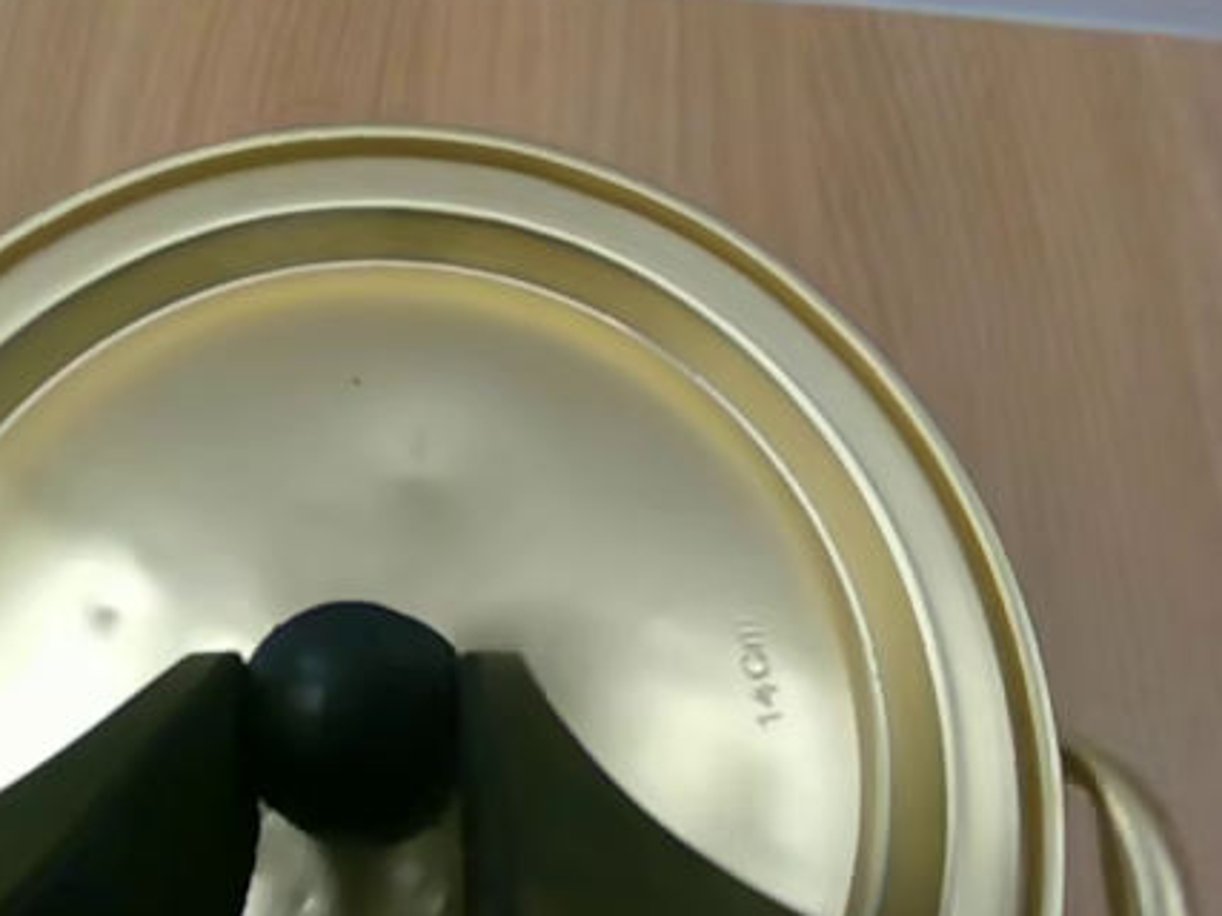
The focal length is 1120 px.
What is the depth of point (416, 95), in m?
0.281
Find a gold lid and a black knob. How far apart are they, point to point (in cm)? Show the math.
Gold lid: pixel (402, 422), depth ≈ 14.8 cm
Black knob: pixel (353, 739), depth ≈ 11.3 cm
Gap across the image ≈ 3.2 cm
Depth gap = 14.8 − 11.3 = 3.5 cm
Distance = √(gap across the image² + depth gap²) = √(3.2² + 3.5²) = 4.7 cm
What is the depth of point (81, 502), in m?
0.147
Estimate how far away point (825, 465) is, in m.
0.140
